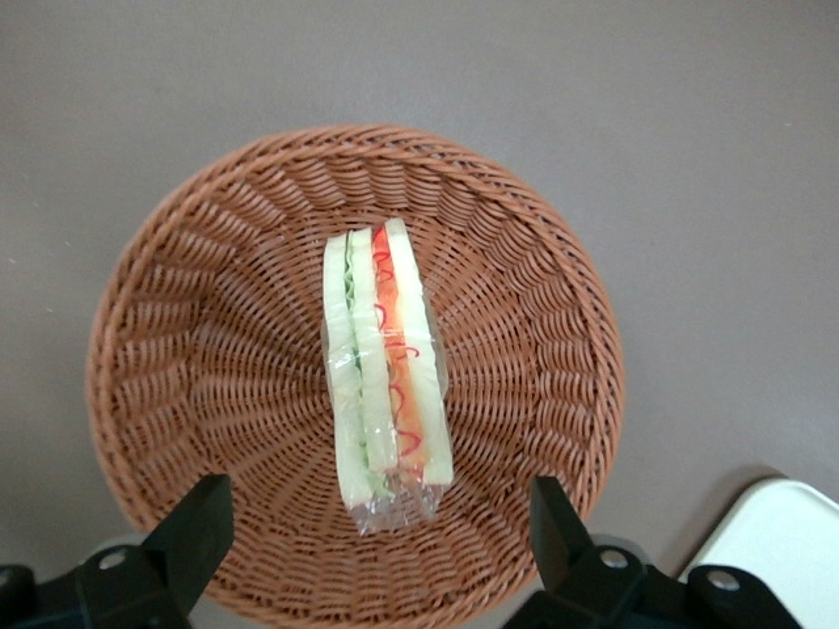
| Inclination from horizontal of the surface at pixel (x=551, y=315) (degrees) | 65° |
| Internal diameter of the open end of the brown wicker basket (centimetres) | 26.8 cm |
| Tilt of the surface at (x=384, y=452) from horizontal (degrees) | 26° |
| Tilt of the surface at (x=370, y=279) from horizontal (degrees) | 48° |
